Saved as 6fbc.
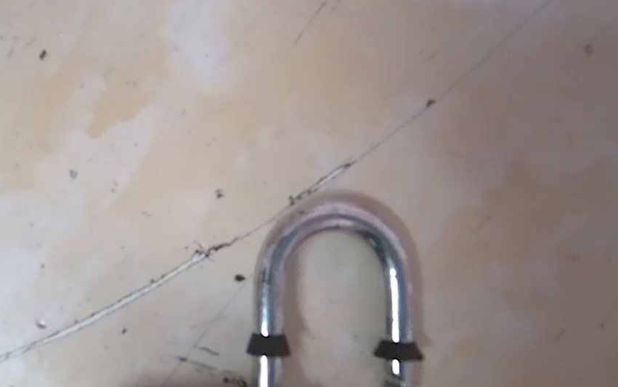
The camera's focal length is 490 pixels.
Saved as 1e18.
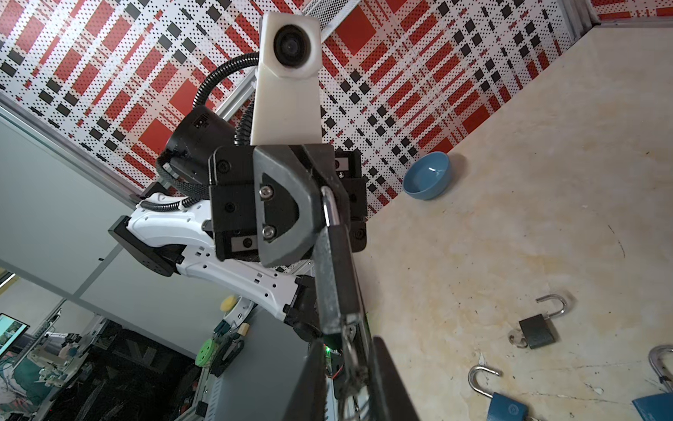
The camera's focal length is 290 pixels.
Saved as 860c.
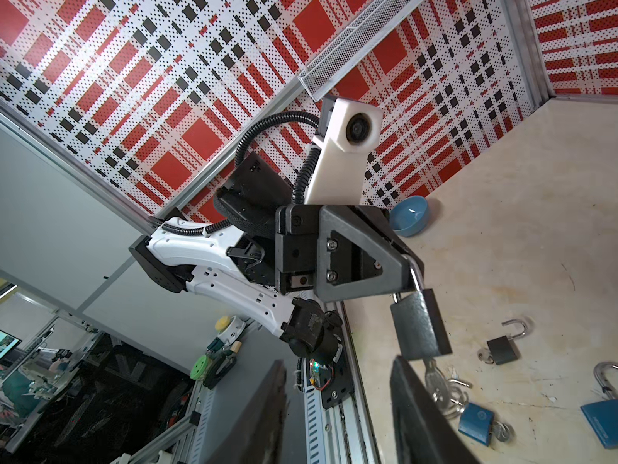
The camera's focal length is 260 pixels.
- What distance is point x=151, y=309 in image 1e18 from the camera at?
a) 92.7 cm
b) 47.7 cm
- a)
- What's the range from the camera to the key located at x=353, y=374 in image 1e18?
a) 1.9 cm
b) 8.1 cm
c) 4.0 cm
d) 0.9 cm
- b)
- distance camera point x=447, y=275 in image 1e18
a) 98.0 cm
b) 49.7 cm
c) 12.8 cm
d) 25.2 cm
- b)
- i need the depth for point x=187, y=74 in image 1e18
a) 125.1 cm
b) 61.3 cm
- b)
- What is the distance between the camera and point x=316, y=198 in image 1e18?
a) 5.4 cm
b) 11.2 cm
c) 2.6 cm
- b)
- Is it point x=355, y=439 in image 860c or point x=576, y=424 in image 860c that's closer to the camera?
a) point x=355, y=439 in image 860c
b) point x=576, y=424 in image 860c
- b)
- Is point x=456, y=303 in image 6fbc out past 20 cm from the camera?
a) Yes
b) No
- b)
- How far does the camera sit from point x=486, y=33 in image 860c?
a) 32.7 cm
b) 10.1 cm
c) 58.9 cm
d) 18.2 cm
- c)
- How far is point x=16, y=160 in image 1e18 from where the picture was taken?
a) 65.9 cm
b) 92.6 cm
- a)
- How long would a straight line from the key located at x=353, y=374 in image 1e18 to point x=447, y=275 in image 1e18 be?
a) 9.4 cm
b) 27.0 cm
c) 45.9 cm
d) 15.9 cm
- c)
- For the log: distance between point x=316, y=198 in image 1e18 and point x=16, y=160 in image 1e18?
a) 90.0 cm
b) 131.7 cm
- a)
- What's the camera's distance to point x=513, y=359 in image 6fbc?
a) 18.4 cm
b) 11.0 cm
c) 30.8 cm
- b)
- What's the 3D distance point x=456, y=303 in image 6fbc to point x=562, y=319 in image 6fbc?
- 2.2 cm.
